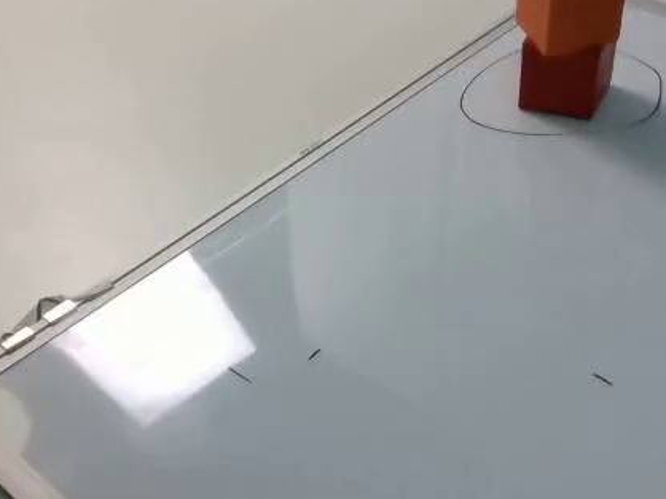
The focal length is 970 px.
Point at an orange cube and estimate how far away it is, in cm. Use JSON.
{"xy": [574, 7], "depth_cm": 58.9}
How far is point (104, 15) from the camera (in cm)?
82.4
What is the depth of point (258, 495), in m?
0.47
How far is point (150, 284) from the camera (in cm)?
58.1
